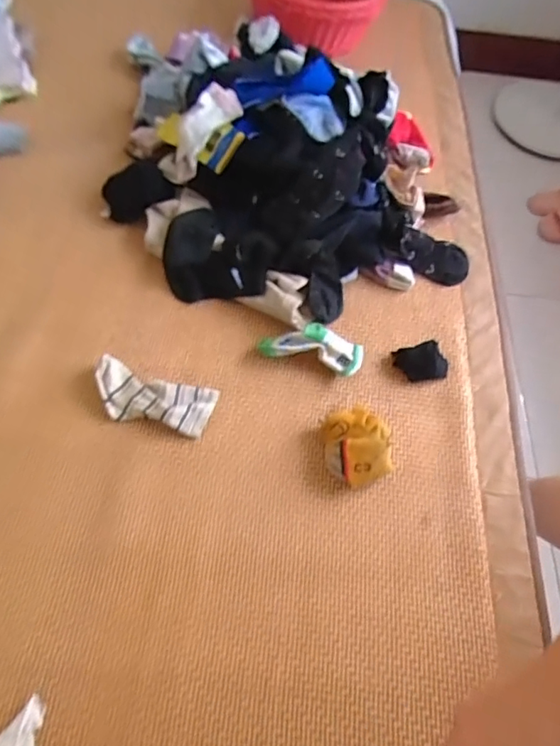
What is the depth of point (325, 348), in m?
0.636
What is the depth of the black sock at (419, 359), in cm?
65.7
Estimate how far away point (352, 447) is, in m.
0.565
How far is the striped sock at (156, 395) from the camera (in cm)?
62.0
